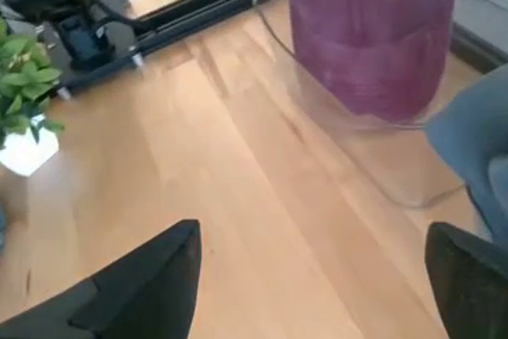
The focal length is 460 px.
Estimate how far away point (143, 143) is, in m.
0.503
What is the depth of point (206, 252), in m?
0.389
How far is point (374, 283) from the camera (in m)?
0.336
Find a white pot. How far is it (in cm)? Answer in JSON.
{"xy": [23, 153], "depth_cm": 47.9}
